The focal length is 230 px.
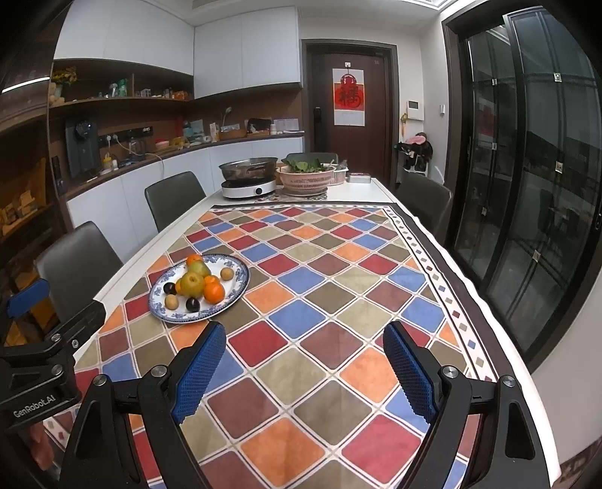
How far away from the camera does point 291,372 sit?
0.277 m

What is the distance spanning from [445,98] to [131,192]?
2408 millimetres

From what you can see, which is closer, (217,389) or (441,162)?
(217,389)

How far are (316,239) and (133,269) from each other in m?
0.506

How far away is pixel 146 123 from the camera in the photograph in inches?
54.75

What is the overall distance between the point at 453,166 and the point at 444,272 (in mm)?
1647

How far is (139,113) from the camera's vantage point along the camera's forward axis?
126.4 cm

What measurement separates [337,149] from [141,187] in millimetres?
1952

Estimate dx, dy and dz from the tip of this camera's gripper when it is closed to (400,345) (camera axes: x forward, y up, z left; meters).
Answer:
(-0.039, -0.001, -0.041)

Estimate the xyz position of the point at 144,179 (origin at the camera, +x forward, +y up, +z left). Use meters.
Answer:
(1.095, 0.478, 0.965)

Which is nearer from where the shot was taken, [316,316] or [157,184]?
[316,316]

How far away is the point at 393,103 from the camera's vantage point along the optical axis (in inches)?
73.13

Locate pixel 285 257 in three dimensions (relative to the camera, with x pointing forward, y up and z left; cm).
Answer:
(52.5, 0.5, 4.3)

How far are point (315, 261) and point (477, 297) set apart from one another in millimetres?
357

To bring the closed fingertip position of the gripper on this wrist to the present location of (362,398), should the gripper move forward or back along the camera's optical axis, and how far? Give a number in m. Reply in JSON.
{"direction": "forward", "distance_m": 0.110}

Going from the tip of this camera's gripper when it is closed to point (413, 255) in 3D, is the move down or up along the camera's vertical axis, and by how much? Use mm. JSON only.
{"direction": "up", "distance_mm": 46}

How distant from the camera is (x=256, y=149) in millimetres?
1914

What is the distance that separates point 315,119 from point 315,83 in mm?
421

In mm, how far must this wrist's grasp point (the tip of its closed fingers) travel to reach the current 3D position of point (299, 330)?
223

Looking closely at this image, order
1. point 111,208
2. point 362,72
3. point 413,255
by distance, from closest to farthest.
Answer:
point 413,255 < point 111,208 < point 362,72

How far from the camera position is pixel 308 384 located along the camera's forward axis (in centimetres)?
26.1

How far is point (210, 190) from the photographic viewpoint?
1931 millimetres

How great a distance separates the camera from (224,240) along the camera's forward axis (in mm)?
611

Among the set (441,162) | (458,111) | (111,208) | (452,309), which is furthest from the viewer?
(441,162)

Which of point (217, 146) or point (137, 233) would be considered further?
point (217, 146)

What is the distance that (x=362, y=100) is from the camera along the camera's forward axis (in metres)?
1.987

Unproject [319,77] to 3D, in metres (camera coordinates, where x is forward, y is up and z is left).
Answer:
(1.886, 1.906, -0.153)
